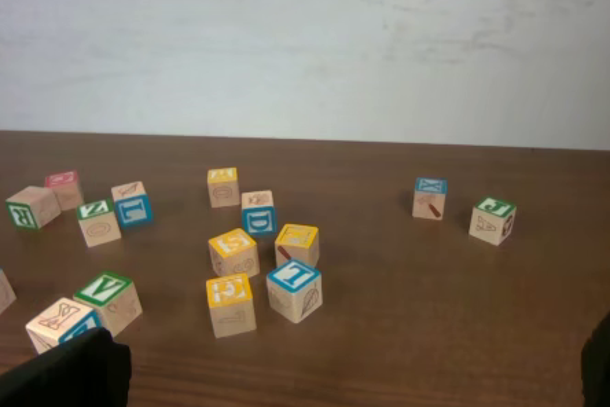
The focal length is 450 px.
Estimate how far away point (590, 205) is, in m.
0.476
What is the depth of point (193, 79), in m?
0.610
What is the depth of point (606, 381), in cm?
8.5
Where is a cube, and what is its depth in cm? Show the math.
Pixel: (230, 292)
Edge pixels: (226, 277), (236, 332)
Apparent size = √((236 - 226)² + (332 - 277)²) = 56 px
Physical size ≈ 4.0 cm
Distance = focal length × physical size / apparent size = 450 × 4.0 / 56 = 32.1 cm
